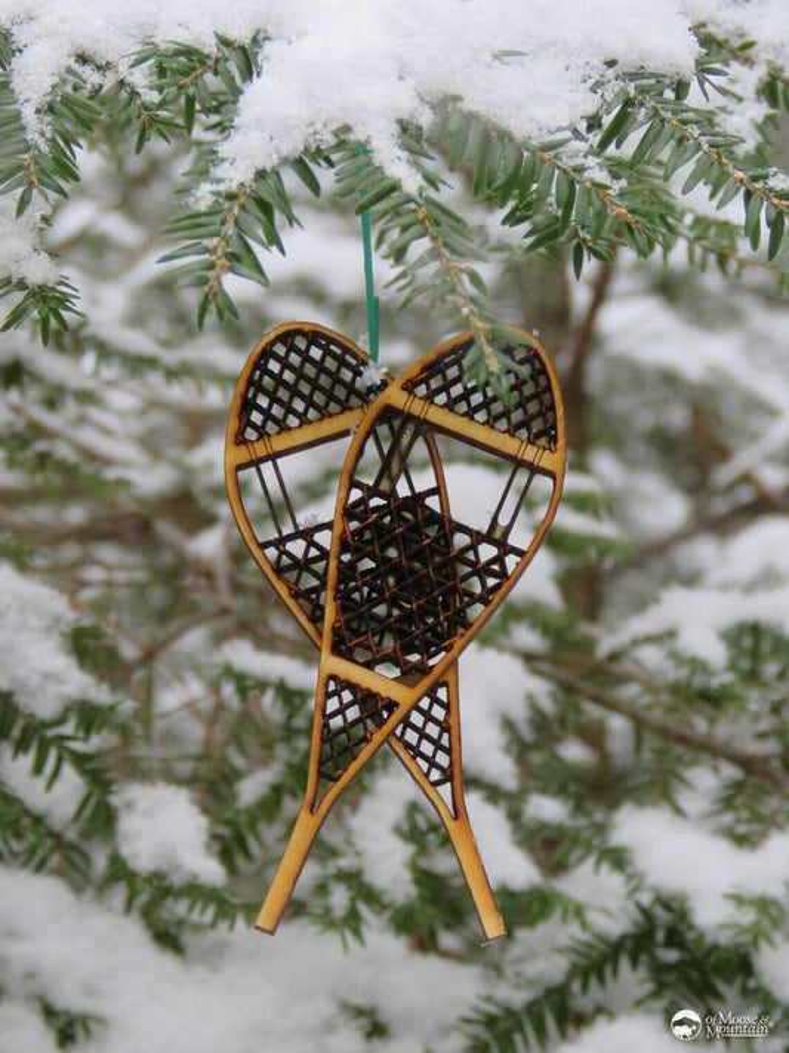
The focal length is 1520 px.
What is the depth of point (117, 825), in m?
0.418
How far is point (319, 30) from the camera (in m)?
0.288
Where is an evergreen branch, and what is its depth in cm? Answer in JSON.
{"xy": [459, 288], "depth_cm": 26.6}
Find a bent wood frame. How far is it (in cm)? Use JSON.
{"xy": [314, 630], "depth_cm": 30.3}
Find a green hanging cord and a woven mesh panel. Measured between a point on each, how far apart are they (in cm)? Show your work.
Green hanging cord: pixel (369, 279), depth ≈ 30.6 cm
Woven mesh panel: pixel (410, 579), depth ≈ 29.9 cm
Gap across the image ≈ 6.1 cm
Depth gap = 30.6 − 29.9 = 0.7 cm
Distance = √(gap across the image² + depth gap²) = √(6.1² + 0.7²) = 6.1 cm
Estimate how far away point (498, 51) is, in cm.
28.9
